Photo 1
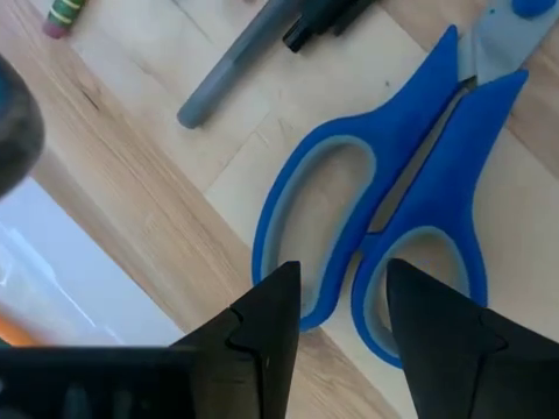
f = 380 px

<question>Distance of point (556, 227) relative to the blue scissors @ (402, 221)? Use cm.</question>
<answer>4.2 cm</answer>
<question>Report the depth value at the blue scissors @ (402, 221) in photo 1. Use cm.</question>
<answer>10.5 cm</answer>
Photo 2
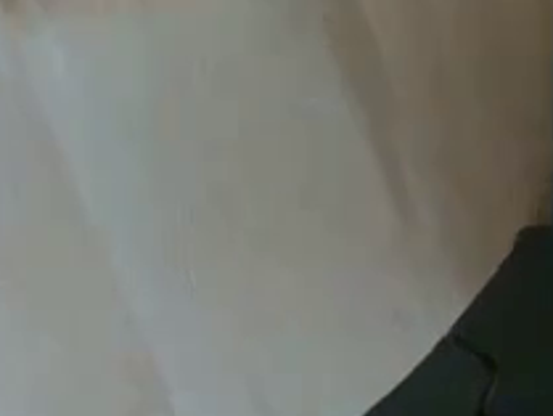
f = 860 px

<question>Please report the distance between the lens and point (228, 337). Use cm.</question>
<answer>12.4 cm</answer>
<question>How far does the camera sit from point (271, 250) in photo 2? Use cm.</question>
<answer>11.9 cm</answer>
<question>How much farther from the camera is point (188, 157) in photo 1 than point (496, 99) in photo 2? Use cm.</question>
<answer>4.0 cm</answer>
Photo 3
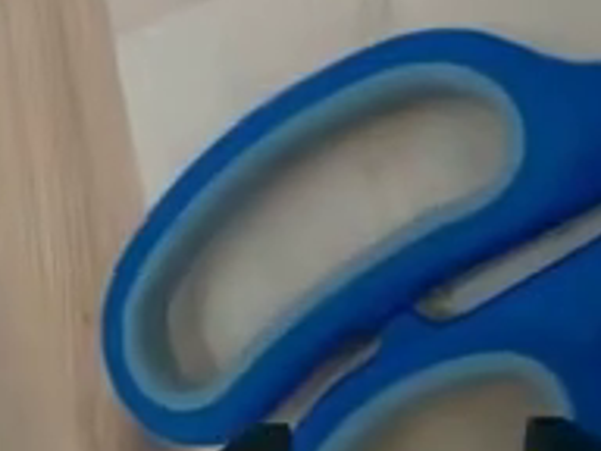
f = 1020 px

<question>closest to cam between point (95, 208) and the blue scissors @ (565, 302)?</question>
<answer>the blue scissors @ (565, 302)</answer>
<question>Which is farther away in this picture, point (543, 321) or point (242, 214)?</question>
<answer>point (242, 214)</answer>
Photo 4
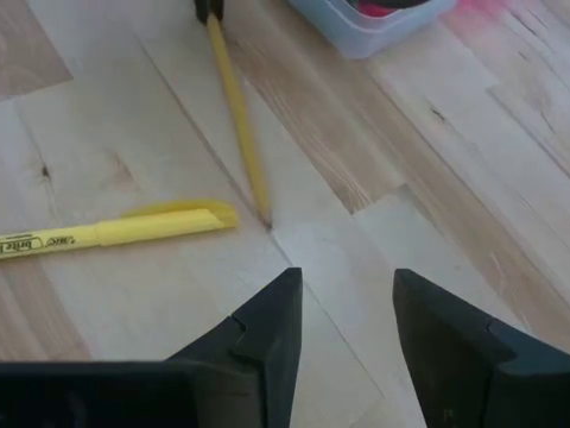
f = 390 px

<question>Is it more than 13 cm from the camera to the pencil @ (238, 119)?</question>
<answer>yes</answer>
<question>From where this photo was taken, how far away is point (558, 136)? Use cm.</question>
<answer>26.9 cm</answer>
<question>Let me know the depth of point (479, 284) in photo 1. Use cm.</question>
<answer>10.1 cm</answer>
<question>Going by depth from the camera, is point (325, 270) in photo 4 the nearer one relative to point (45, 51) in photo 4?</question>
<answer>yes</answer>
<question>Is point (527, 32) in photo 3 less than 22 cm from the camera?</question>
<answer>yes</answer>
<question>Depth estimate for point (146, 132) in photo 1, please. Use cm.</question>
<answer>15.1 cm</answer>
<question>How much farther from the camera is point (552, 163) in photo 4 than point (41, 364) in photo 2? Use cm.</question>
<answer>12.3 cm</answer>
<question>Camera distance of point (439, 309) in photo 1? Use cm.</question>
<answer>7.1 cm</answer>
